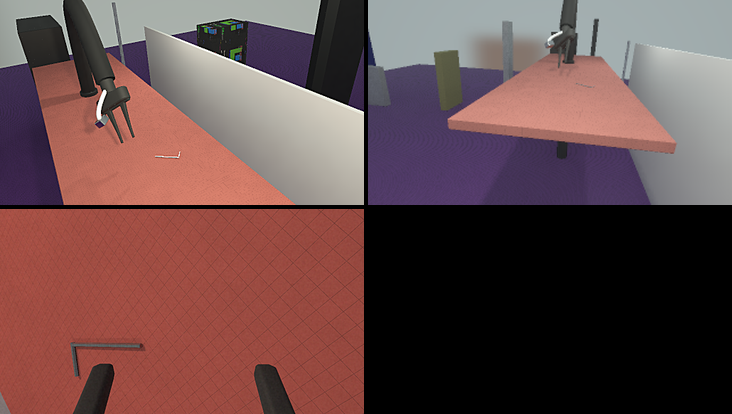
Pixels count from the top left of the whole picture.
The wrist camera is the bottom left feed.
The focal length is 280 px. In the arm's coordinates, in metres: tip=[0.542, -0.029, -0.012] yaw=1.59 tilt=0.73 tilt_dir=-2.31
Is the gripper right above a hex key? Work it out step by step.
Hex key: pixel (98, 345)
Spot straight below the gripper: (254, 333)
Offset right in the picture: about -0.128 m
Offset up in the picture: about -0.025 m
Picture right, in the arm's axes = (cos(yaw), sin(yaw)) = (cos(1.59), sin(1.59)) = (-0.019, 1.000)
Picture up, in the arm's axes = (-sin(yaw), cos(yaw)) = (-1.000, -0.019)
Move = offset right * picture right + offset up * picture up = -0.128 * (-0.019, 1.000) + (-0.025) * (-1.000, -0.019) = (0.027, -0.128) m
Goal = tip + move = (0.542, -0.029) + (0.027, -0.128) = (0.569, -0.157) m
Distance to move = sqrt(0.027^2 + (-0.128)^2) = 0.131 m
Lined up (within 0.02 m)? 0.131 >= 0.02, so no
